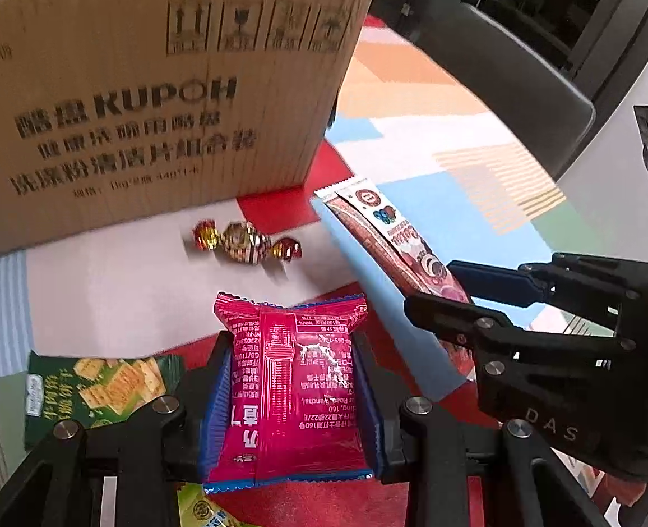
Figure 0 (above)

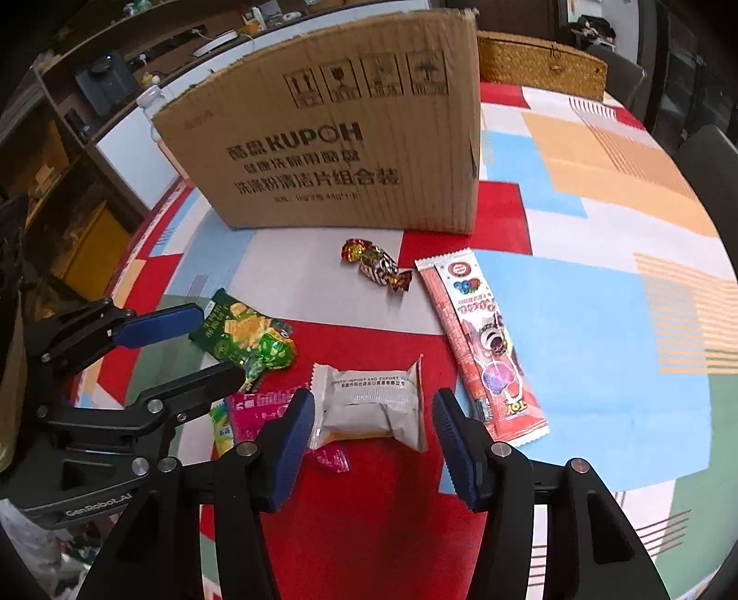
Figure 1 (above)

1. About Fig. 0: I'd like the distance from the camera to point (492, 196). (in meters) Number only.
0.310
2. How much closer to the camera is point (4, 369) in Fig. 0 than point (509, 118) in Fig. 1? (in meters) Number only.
0.148
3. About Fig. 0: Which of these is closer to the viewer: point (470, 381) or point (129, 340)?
point (129, 340)
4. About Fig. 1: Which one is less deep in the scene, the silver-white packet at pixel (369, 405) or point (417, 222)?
silver-white packet at pixel (369, 405)
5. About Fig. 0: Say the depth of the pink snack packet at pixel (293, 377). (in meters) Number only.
0.103
